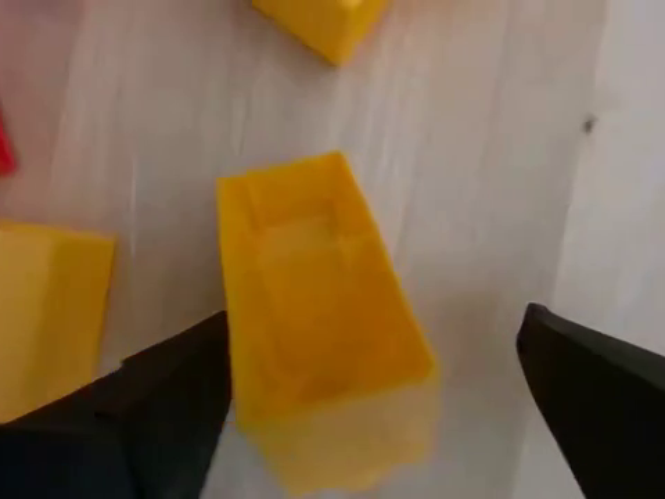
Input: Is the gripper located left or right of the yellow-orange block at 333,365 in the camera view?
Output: right
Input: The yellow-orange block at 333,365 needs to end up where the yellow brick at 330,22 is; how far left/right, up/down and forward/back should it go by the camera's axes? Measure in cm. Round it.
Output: left 0, then up 7, then forward 2
